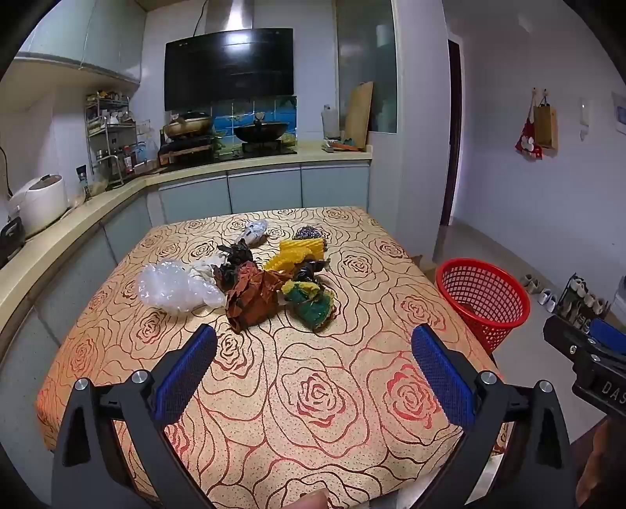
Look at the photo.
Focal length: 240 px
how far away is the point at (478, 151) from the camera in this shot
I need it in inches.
69 in from the camera.
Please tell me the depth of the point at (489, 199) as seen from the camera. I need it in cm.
Maybe 179 cm.
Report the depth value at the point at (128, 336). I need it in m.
It's about 0.27 m away.
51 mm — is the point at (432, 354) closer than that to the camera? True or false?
false
